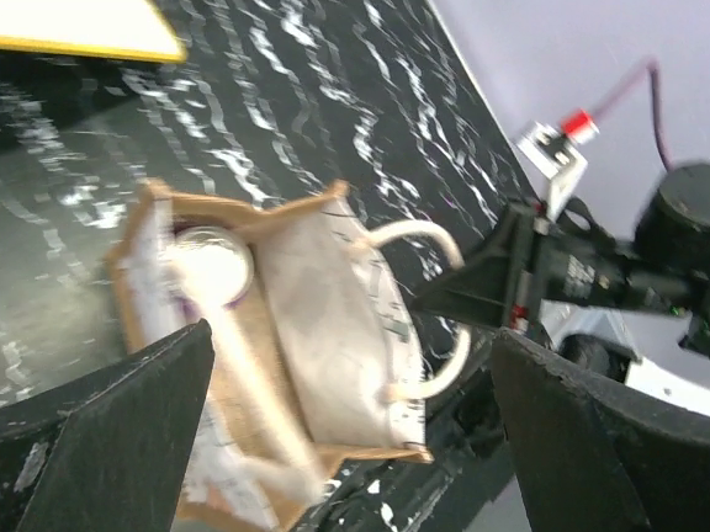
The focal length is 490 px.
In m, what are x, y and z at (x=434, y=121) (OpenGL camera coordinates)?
(0.103, 0.188, -0.630)

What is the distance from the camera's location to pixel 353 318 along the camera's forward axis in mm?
382

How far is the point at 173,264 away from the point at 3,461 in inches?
8.33

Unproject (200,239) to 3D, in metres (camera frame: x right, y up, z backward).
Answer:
(-0.101, 0.017, -0.315)

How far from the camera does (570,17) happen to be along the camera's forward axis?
616mm

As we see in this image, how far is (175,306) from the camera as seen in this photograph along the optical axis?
273 mm

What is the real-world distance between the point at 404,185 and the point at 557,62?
28.7 centimetres

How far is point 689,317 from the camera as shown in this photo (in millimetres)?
348

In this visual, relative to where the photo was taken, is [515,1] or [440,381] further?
[515,1]

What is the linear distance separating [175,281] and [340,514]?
30.5 centimetres

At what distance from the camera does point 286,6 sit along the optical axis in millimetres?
539

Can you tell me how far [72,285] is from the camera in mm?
368

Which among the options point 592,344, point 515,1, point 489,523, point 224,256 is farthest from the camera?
point 515,1

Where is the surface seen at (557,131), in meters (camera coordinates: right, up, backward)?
(0.143, 0.095, -0.341)

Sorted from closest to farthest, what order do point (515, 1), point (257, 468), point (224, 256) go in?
point (257, 468)
point (224, 256)
point (515, 1)

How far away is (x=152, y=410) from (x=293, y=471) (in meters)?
0.14

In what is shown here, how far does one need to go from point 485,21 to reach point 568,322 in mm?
445

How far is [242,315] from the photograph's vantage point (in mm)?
433

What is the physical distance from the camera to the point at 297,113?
51.6cm

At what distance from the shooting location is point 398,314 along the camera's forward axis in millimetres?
356

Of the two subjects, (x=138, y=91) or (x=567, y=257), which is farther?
(x=138, y=91)

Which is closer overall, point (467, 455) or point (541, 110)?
point (467, 455)

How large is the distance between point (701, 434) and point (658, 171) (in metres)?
0.68
